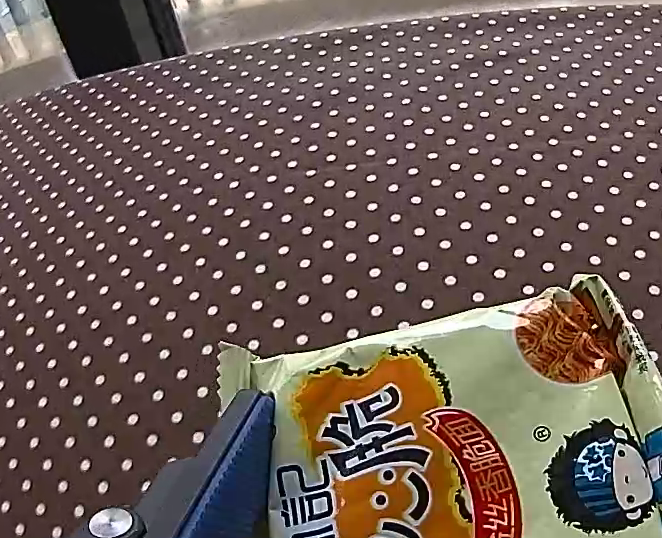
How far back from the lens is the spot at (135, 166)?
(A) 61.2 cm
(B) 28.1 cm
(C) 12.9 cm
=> B
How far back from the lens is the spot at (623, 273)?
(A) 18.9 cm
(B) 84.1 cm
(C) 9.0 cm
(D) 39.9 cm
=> A
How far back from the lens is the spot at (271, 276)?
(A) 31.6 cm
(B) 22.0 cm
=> B
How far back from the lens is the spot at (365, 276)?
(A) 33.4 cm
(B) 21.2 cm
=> B
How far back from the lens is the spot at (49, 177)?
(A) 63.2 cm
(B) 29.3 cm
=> B
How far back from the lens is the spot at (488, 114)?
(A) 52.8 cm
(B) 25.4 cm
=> B
